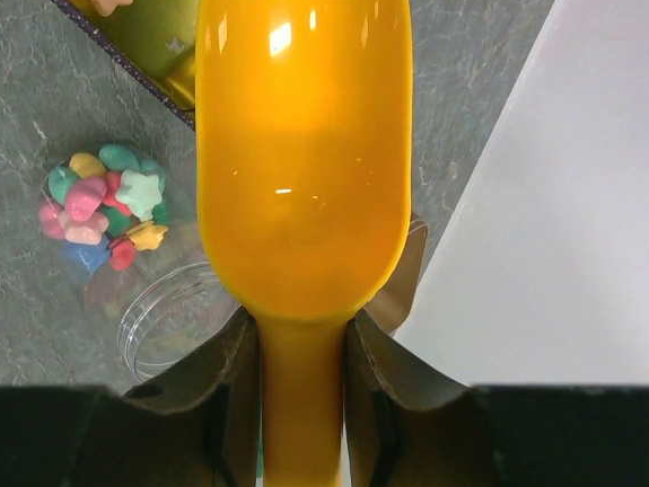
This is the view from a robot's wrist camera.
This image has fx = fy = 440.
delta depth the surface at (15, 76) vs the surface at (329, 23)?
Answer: 4.0 inches
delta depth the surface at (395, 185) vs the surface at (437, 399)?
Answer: 1.7 inches
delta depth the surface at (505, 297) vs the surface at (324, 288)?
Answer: 19.5 inches
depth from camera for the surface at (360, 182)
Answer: 4.2 inches
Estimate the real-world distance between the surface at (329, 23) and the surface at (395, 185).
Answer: 1.6 inches
